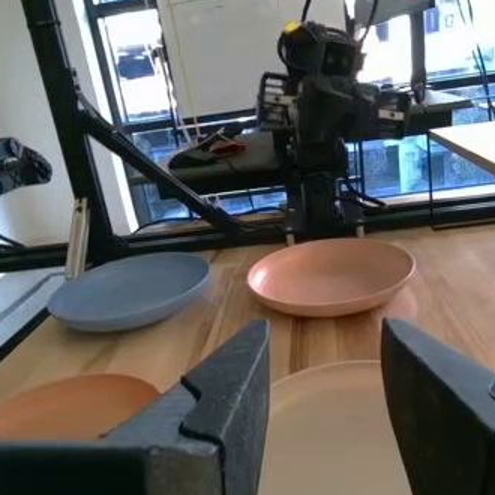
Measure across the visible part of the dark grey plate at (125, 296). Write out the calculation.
Physical size ~ 19.2 cm
Opposite edges: (51, 313), (209, 273)
Size in pixels = sqrt((209 - 51)**2 + (313 - 273)**2) = 163 px
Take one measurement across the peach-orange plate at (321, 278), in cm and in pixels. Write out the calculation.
Physical size ~ 18.9 cm
Opposite edges: (249, 284), (412, 271)
Size in pixels = sqrt((412 - 249)**2 + (284 - 271)**2) = 164 px
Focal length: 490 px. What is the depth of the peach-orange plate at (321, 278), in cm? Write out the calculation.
Distance = focal length * physical size / size in pixels = 490 * 18.9 / 164 = 56.5 cm
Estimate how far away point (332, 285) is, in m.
0.593
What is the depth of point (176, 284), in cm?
65.3
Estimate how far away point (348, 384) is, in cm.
40.4
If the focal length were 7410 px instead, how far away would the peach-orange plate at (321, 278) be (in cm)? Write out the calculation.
Distance = focal length * physical size / size in pixels = 7410 * 18.9 / 164 = 854.0 cm
